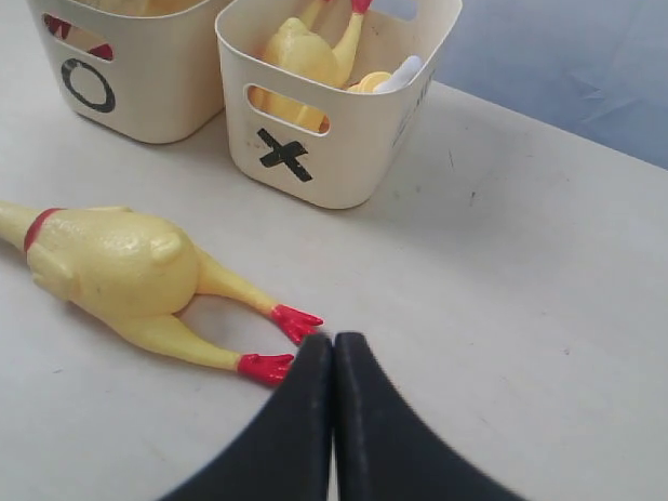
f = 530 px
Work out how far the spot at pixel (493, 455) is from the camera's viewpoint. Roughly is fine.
388 millimetres
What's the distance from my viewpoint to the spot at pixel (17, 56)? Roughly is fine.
611 millimetres
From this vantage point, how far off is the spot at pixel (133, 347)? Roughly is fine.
404 millimetres
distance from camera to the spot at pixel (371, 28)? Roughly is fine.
619 millimetres
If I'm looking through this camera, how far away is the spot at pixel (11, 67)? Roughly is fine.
597 millimetres
